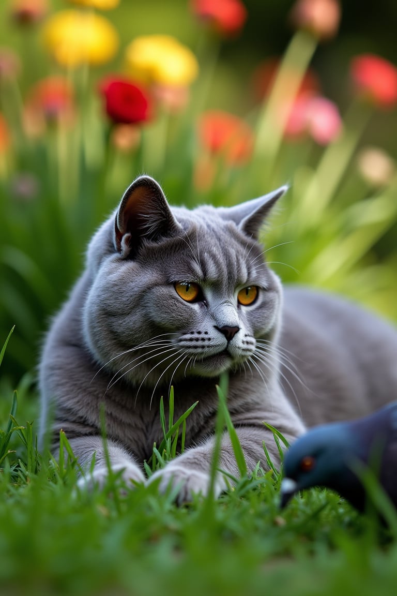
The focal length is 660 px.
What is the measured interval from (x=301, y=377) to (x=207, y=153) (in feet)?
6.21

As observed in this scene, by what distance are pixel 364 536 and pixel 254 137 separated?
10.1ft

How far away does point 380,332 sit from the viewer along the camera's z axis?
2.88 meters

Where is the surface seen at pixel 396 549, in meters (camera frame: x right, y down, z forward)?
(0.32, 0.40, 1.07)

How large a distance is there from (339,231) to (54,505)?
2990 mm

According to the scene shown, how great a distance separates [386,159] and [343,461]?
3.09m

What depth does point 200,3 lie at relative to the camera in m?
3.69

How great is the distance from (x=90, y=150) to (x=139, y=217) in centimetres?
180

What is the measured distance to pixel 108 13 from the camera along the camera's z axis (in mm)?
7461

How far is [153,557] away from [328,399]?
1.66 meters

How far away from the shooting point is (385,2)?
770 centimetres

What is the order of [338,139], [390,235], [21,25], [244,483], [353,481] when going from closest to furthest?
[353,481] < [244,483] < [21,25] < [338,139] < [390,235]

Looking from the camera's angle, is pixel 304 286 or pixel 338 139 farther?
pixel 338 139

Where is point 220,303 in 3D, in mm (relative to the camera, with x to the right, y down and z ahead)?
(60, 15, 1776)

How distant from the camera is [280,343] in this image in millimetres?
2404

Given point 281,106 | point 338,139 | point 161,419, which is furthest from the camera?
point 338,139

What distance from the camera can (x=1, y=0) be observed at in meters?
6.56

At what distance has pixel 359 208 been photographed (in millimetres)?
3965

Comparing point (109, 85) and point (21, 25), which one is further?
point (21, 25)

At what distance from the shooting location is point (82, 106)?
3480 mm

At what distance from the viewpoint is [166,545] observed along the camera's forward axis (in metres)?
1.05

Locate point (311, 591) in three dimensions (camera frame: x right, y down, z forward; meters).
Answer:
(0.15, 0.40, 0.90)

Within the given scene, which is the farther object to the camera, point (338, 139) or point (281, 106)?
point (338, 139)
